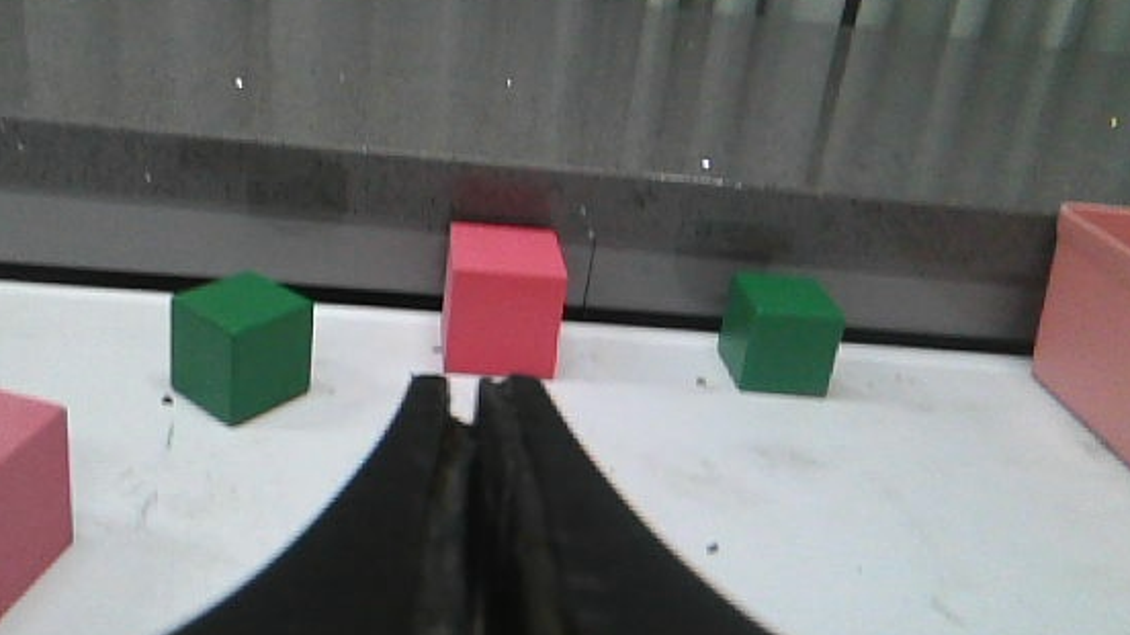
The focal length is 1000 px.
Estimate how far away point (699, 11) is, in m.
1.17
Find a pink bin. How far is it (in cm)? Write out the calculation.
Pixel: (1088, 341)
Edge pixels: (1087, 203), (1087, 425)
Apparent size = 425 - 203 = 222 px
Real size ≈ 12.5 cm
Distance = focal length * real size / apparent size = 1000 * 12.5 / 222 = 56.3 cm
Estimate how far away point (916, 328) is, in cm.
61.4
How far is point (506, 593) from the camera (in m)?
0.09
